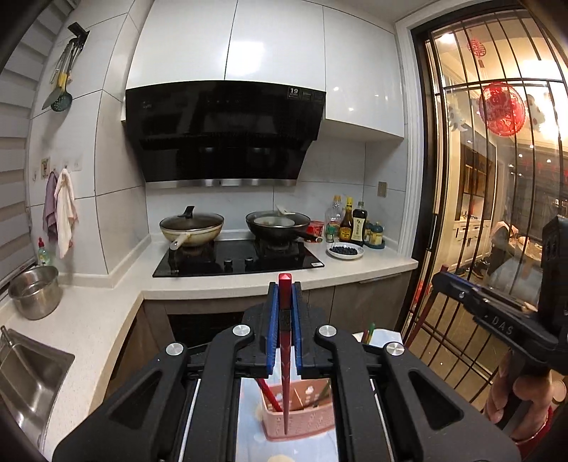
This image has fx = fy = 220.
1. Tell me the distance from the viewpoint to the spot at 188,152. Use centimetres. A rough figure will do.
About 98 centimetres.
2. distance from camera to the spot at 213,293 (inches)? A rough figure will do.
About 29 inches.
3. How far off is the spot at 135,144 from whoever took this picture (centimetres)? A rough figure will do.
About 81 centimetres.
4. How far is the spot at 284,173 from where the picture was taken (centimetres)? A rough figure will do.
About 121 centimetres.
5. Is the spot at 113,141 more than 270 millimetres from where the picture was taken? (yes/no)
Yes.
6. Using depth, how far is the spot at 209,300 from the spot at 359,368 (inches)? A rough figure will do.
About 31 inches.
